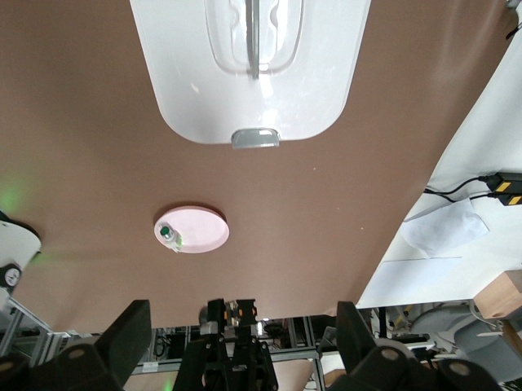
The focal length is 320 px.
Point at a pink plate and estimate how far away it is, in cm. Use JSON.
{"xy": [199, 230], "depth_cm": 80.6}
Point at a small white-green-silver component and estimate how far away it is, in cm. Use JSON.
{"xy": [170, 234], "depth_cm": 78.4}
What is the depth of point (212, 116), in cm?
39.9
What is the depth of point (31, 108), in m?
0.521
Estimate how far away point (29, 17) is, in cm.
42.6
